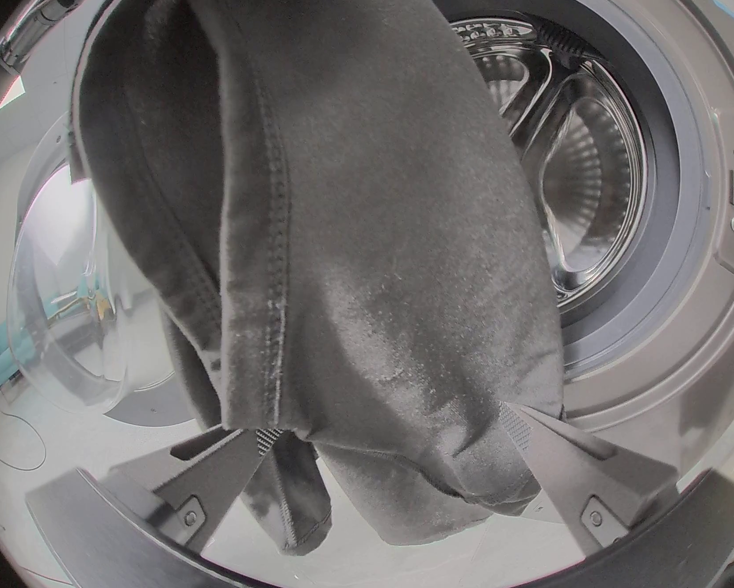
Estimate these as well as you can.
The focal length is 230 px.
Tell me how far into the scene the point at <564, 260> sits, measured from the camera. around 31.7 centimetres
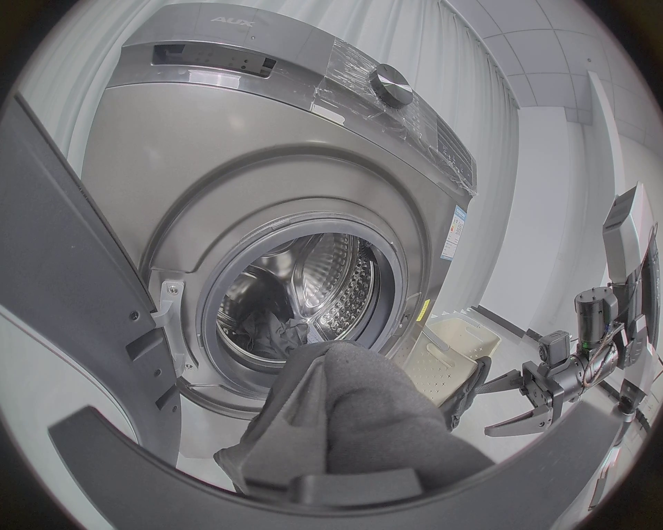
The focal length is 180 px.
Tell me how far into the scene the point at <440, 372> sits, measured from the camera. around 48.3 centimetres
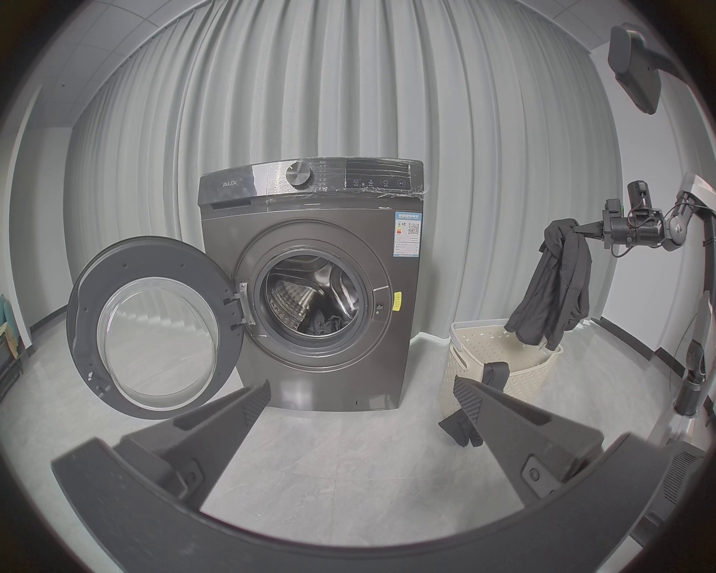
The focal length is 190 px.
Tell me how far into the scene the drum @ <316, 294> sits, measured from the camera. around 81.9 centimetres
